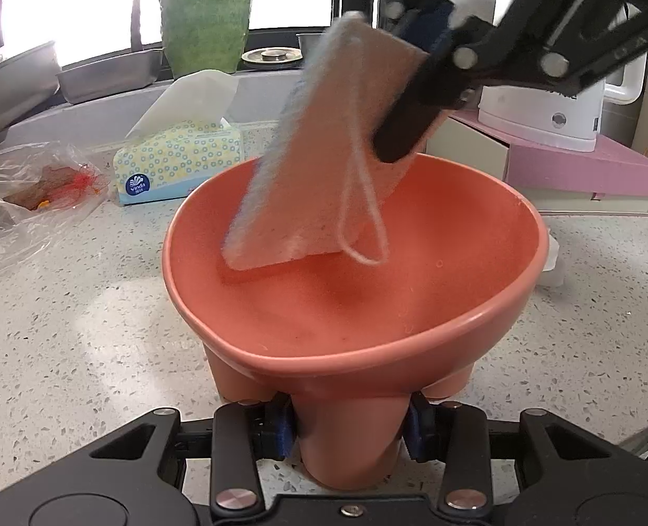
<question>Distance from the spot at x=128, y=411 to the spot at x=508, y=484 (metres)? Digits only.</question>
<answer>0.165</answer>
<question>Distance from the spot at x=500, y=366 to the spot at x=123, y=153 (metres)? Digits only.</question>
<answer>0.354</answer>
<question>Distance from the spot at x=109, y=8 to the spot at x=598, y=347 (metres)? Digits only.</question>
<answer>0.762</answer>
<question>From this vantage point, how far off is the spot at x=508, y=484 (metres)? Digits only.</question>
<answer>0.116</answer>
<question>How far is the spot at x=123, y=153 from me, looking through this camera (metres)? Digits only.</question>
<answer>0.328</answer>
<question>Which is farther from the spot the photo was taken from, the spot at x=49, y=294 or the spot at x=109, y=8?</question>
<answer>spot at x=109, y=8</answer>
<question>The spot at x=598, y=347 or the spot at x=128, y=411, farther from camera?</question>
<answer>spot at x=598, y=347</answer>
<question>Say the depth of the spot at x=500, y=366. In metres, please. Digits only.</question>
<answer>0.176</answer>
